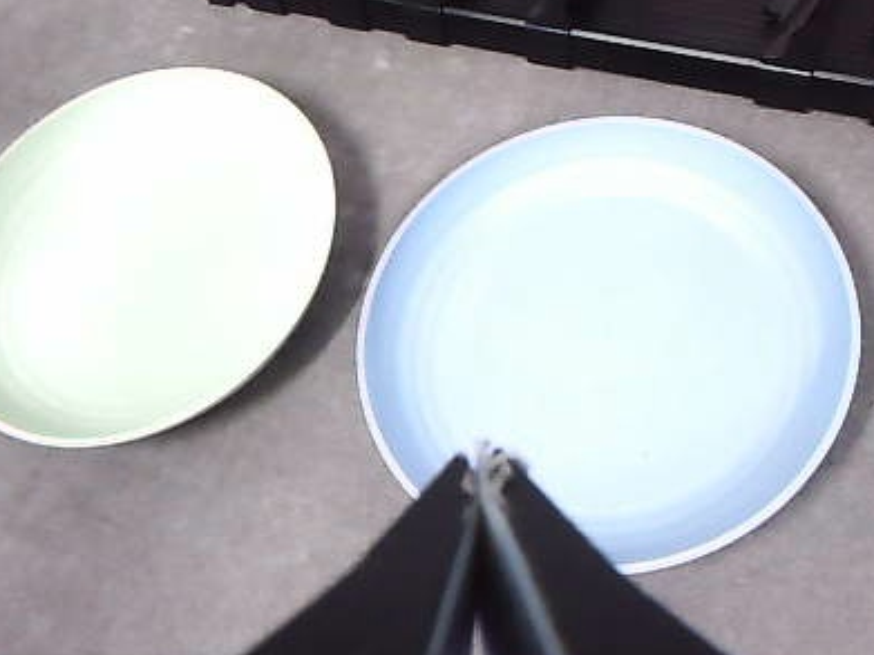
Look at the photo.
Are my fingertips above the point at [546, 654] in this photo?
Yes
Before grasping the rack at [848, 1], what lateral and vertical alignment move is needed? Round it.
Right: 16 cm, up: 3 cm
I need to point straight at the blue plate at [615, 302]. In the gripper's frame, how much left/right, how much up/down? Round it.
Right: 5 cm, down: 9 cm
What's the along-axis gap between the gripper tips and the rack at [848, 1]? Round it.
36 cm
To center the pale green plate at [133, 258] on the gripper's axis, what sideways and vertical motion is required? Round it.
Left: 17 cm, down: 9 cm
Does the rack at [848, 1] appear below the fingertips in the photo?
No
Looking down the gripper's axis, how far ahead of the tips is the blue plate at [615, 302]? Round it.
28 cm
